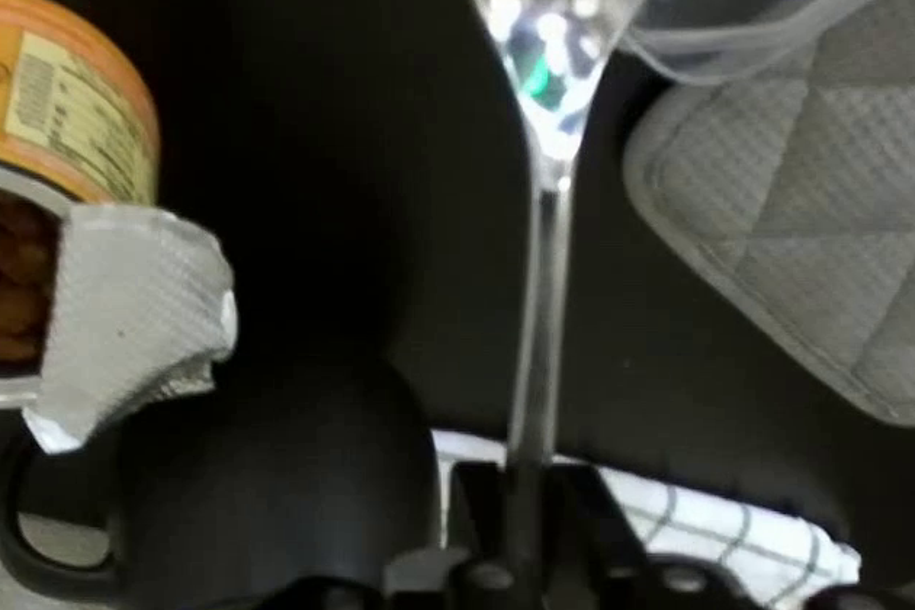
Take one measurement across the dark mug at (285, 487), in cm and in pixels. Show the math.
True size ≈ 13.2 cm
Opposite edges: (14, 576), (432, 440)
Size in pixels = √((432 − 14)² + (576 − 440)²) = 440 px
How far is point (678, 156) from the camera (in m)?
0.290
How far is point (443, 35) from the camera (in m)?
0.265
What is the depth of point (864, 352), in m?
0.360
